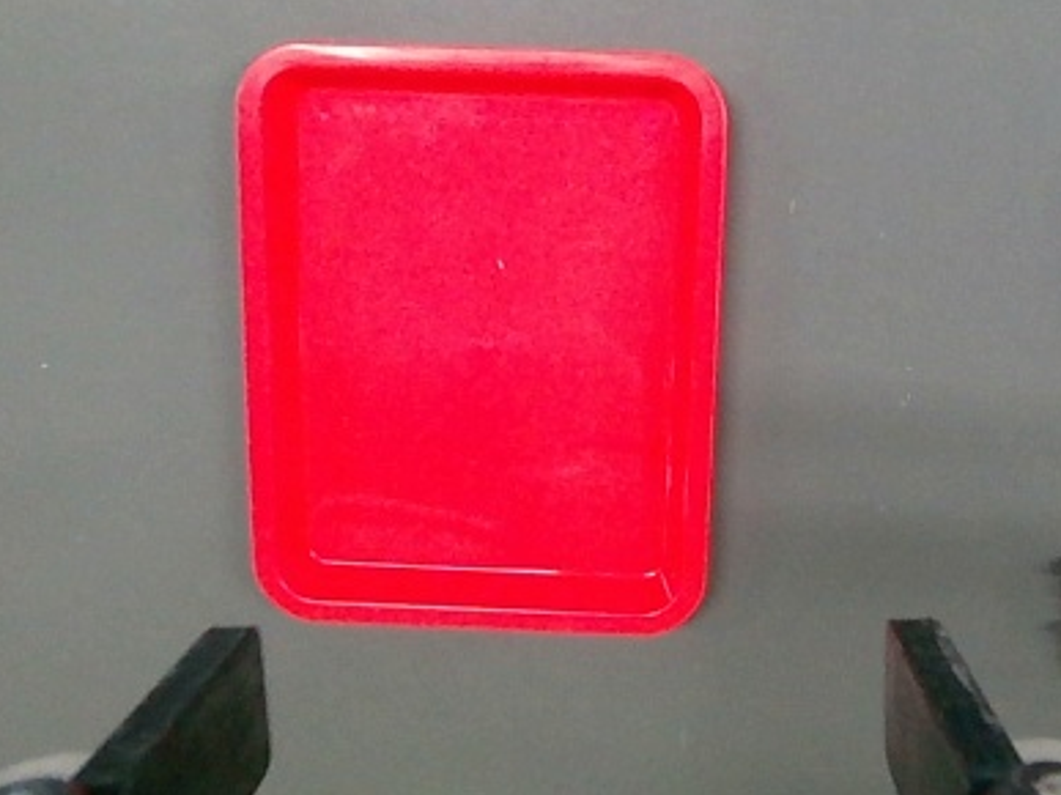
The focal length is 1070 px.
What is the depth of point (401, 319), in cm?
61.9
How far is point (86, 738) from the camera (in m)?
0.676
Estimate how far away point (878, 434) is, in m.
0.628
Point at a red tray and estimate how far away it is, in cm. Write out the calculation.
Position in the image: (478, 333)
Edge pixels: (469, 626), (485, 51)
Size in the image = sqrt((485 - 469)^2 + (626 - 51)^2) = 575 px
True size ≈ 33.6 cm
Distance = focal length * true size / size in the image = 1070 * 33.6 / 575 = 62.5 cm
